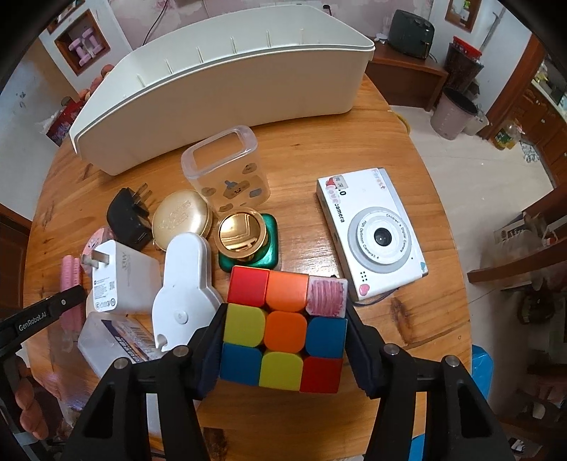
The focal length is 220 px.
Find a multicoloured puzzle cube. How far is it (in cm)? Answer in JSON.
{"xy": [286, 322], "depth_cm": 9.0}
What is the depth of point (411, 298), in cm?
13.9
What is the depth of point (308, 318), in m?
0.092
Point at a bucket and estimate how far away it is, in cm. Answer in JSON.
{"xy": [443, 122], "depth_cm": 86.2}
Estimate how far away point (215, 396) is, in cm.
12.8
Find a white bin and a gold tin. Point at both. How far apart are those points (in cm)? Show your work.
White bin: at (254, 66), depth ≈ 11.7 cm
Gold tin: at (241, 232), depth ≈ 11.5 cm
Difference across the image ≈ 12.5 cm
Depth difference = 11.7 - 11.5 = 0.2 cm
Total distance = √(difference across the image² + depth difference²) = √(12.5² + 0.2²) = 12.5 cm
